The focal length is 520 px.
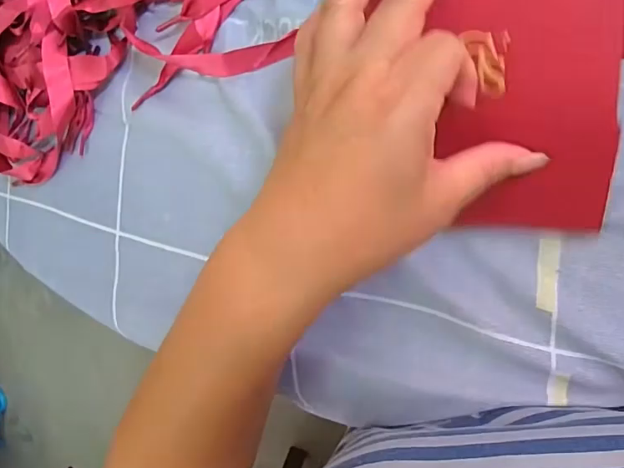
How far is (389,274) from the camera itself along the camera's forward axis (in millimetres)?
292

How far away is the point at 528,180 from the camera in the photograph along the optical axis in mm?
228

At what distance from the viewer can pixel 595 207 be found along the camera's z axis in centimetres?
23.4

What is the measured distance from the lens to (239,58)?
1.022 ft

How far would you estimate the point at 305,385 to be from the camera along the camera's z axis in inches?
12.48

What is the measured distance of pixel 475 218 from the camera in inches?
9.38

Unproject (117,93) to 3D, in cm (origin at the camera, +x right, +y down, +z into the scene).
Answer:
(-15.0, -10.6, 35.7)

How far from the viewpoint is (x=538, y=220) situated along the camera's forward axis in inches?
9.47

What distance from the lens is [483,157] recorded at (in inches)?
8.52

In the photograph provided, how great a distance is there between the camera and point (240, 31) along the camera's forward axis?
31.7cm
